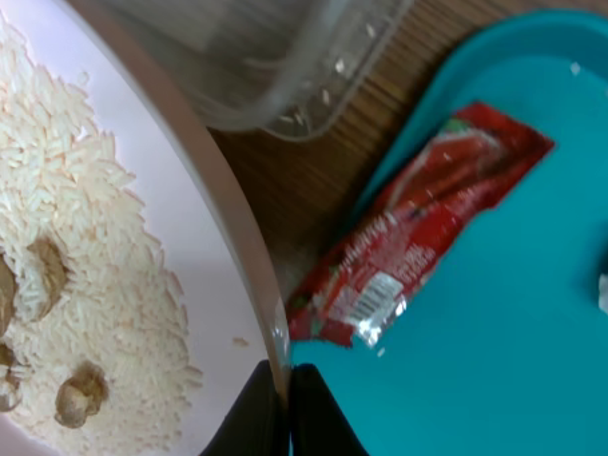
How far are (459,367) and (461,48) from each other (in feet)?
0.51

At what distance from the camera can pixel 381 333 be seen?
0.23m

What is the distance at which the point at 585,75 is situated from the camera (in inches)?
7.58

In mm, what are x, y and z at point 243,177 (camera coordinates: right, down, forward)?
(-33, -27, 234)

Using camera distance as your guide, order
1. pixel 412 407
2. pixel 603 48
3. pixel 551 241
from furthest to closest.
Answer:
pixel 412 407 > pixel 551 241 > pixel 603 48

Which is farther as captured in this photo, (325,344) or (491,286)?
(325,344)

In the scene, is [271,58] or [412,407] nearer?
[271,58]

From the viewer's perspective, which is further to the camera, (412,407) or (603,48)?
(412,407)

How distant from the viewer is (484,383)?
0.755 ft

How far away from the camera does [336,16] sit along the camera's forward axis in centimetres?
20.7

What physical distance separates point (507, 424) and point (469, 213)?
0.396ft

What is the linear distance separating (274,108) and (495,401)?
0.628ft

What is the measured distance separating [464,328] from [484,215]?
5.9 cm

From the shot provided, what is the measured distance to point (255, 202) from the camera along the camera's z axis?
0.23m

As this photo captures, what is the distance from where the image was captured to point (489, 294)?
0.22 m

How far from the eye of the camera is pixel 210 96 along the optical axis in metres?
0.23

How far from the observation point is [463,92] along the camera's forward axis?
0.664 ft

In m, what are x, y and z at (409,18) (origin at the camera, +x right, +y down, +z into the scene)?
(0.049, -0.097, 0.202)

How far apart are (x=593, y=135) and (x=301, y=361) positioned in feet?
0.60

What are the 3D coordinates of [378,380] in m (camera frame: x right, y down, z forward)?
(0.041, 0.084, 0.241)

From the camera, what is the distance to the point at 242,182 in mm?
235

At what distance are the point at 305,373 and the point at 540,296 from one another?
6.88 inches

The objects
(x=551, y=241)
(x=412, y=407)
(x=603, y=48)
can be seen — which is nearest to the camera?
(x=603, y=48)
